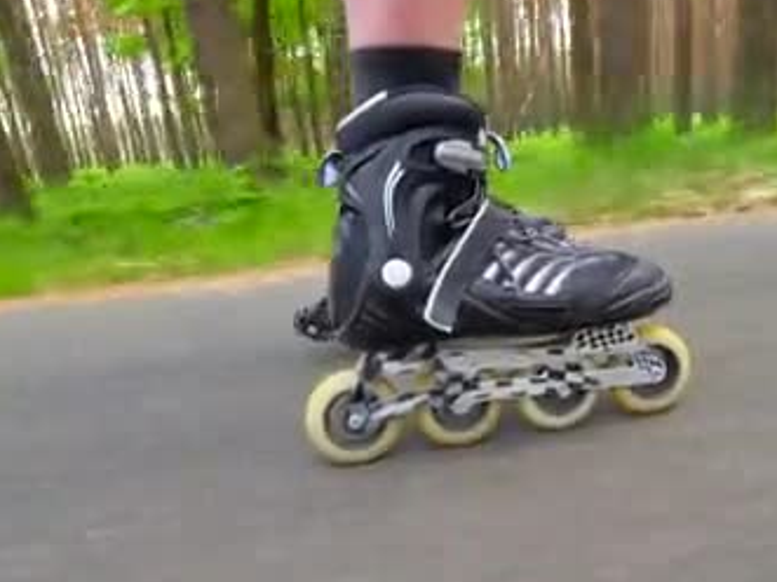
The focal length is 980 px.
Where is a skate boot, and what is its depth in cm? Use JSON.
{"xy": [470, 296], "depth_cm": 79.0}
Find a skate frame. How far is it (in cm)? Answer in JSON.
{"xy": [501, 371], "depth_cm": 80.5}
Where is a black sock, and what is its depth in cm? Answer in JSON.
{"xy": [402, 69], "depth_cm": 79.5}
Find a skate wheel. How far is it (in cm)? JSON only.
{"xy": [336, 430], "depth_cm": 79.3}
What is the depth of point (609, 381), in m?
0.799
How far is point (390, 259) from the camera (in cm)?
78.1
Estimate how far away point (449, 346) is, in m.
0.808
